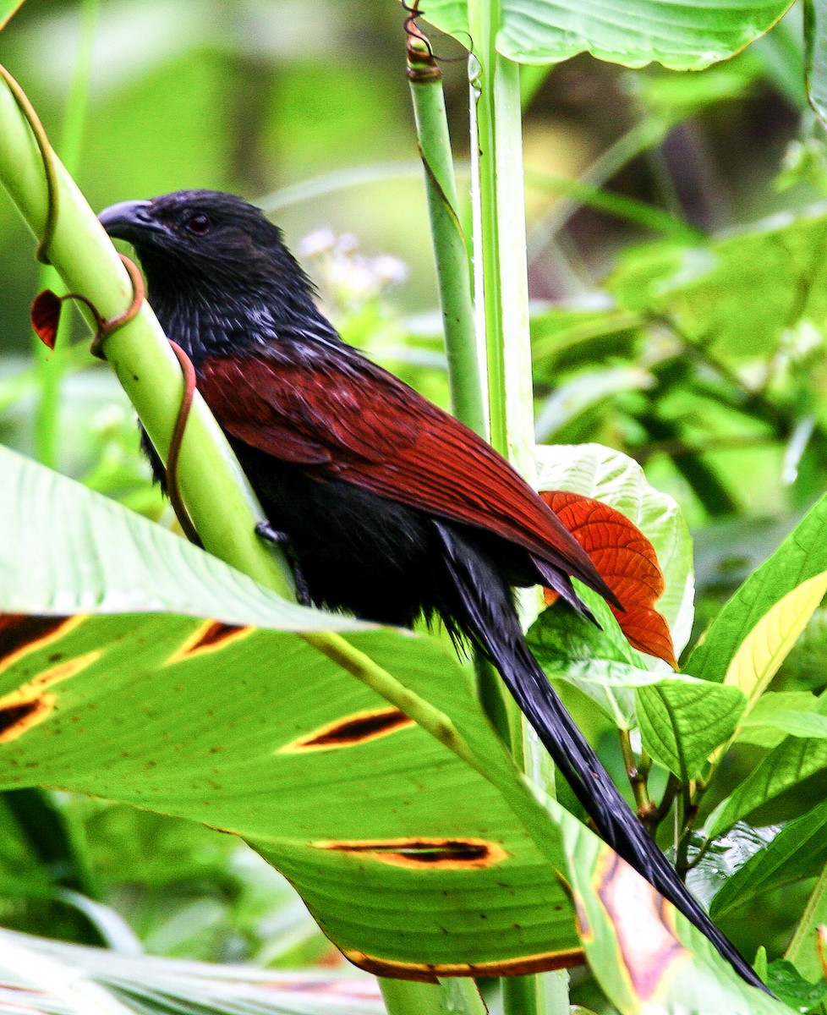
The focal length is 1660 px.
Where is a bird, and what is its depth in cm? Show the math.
Pixel: (372, 476)
Opposite edges: (147, 202), (762, 988)
Size in the image = √((762 - 147)² + (988 - 202)²) = 998 px
Actual size ≈ 35.0 cm
Depth = focal length · actual size / size in the image = 1660 · 35.0 / 998 = 58.2 cm
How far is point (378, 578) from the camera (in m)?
0.60
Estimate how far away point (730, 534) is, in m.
0.84
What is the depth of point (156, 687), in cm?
42.7
